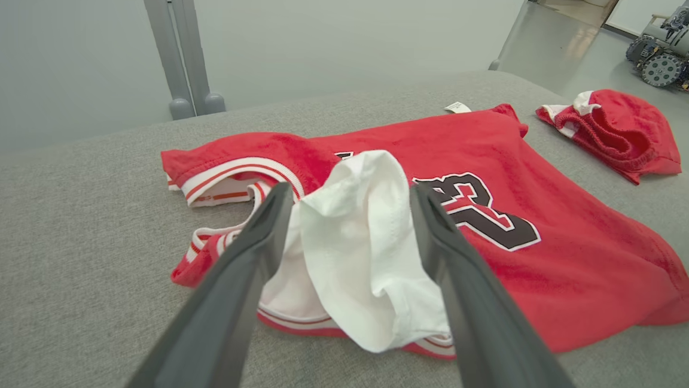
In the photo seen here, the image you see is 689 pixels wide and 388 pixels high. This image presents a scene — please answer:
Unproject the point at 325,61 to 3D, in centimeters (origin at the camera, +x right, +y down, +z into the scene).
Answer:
(-4.5, -32.1, 68.8)

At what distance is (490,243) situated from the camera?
0.23 metres

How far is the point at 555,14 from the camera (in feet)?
10.70

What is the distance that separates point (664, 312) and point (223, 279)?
0.34 m

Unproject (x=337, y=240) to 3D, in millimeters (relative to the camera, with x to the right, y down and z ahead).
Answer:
(-4, 23, 146)

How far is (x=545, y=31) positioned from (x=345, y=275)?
3542mm

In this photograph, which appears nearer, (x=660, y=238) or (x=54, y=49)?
(x=660, y=238)

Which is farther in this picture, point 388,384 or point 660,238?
point 660,238

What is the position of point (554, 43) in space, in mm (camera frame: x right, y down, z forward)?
(1815, -1301, 2417)

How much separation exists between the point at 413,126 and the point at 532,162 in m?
0.14

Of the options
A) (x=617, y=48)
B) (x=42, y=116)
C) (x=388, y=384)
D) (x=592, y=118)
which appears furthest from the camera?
(x=617, y=48)

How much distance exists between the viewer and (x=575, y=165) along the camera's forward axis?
1.177 feet

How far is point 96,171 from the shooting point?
0.25 meters

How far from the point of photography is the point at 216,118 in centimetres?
34.6

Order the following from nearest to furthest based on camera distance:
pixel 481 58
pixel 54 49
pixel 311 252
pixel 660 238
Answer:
pixel 311 252
pixel 660 238
pixel 54 49
pixel 481 58

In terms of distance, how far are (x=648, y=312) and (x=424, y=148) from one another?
0.23 metres

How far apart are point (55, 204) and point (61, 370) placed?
13.5cm

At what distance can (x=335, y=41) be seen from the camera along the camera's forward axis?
2.183ft

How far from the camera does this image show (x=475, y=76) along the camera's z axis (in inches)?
21.80

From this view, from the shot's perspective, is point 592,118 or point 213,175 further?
point 592,118

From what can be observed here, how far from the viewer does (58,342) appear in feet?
0.52

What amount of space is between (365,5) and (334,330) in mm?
691

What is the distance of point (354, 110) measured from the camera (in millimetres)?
385
